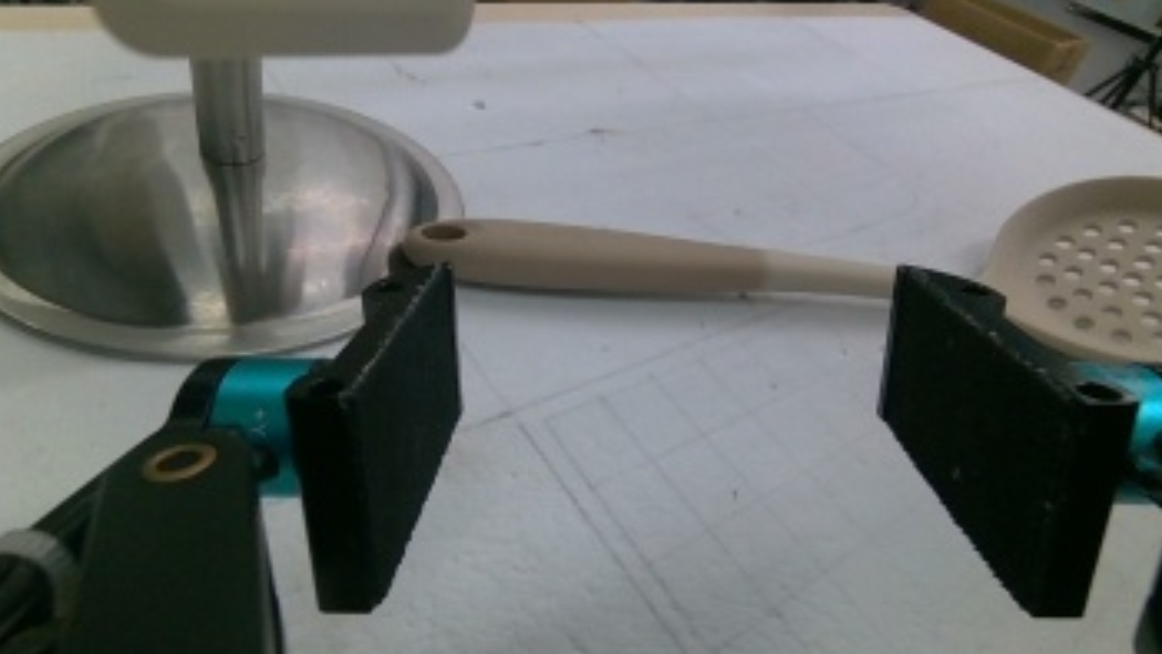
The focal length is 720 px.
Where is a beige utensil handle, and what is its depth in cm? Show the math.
Location: (502, 253)
Opposite edges: (646, 290), (650, 237)
Size in the image = √((650 - 646)² + (290 - 237)²) = 53 px
Real size ≈ 1.8 cm
Distance = focal length · real size / size in the image = 720 · 1.8 / 53 = 24.5 cm
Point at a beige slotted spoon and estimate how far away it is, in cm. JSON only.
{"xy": [1150, 273], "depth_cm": 28.8}
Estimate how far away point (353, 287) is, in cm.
21.8
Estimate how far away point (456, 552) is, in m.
0.16
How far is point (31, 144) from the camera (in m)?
0.23
